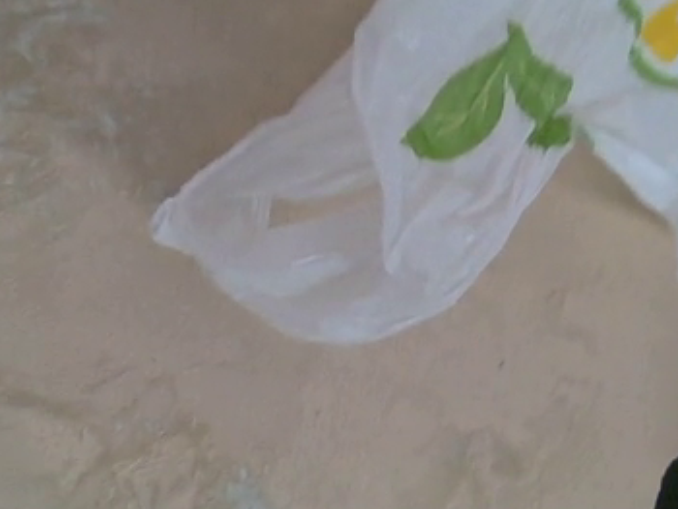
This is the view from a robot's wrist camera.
**What is the depth value of pixel x=421, y=314, in centimetres?**
16.8 cm

**How far apart are pixel x=407, y=320 and pixel x=622, y=293 in real space, point to point, in centimetres?**
13.5 cm

**Pixel x=264, y=120 from pixel x=92, y=428, distance, in centimetres?**
10.0 cm

**From this vantage point, how far off is pixel x=407, y=320, in centimetres?**
16.8 cm

**How far into the scene is pixel x=92, y=428, counting from the camera, in centimetres?**
19.9 cm

**Please tell me whether pixel x=264, y=120 or pixel x=622, y=293 is farther from the camera.**
pixel x=622, y=293

**Depth to pixel x=130, y=374, please. Measure in centimetres.**
20.4 cm

**Estimate depth: pixel x=93, y=374. Measure in centimetres.**
20.0 cm

